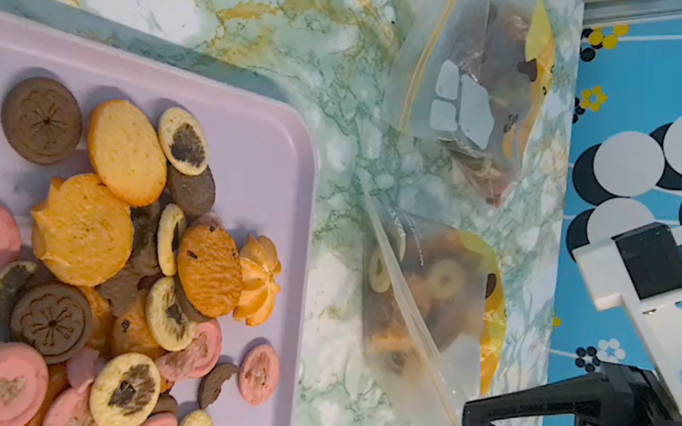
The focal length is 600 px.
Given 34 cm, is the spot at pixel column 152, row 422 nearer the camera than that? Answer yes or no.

yes

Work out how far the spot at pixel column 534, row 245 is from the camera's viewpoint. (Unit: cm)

73 cm

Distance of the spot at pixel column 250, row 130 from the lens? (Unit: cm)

32 cm

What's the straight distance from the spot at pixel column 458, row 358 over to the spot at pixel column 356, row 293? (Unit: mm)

77 mm

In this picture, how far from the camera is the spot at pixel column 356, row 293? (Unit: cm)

43 cm

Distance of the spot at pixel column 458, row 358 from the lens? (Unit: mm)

412 mm

